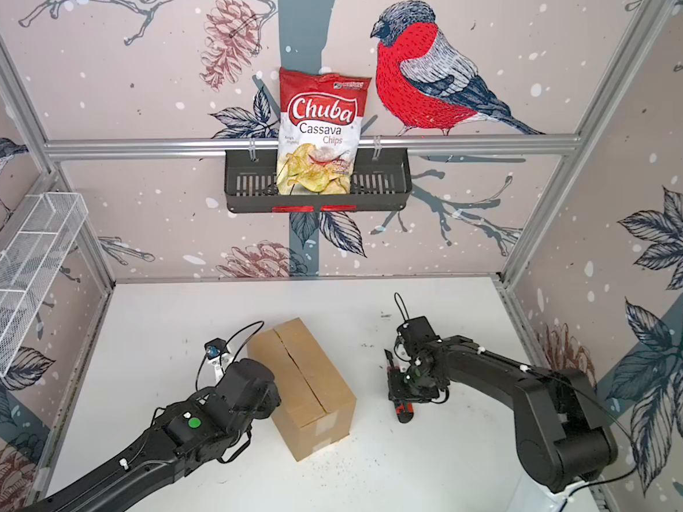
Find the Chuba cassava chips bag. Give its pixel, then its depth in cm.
(308, 166), 89.0 cm
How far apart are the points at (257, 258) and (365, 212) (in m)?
0.334
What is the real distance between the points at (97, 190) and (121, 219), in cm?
9.3
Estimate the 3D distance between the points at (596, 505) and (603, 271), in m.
0.481
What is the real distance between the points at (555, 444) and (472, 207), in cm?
77.3
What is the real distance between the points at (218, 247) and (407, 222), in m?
0.534
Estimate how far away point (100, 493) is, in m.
0.454
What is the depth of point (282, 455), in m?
0.900
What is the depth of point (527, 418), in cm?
51.1
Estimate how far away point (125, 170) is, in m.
1.028
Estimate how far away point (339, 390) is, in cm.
82.5
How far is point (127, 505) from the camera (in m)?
0.479
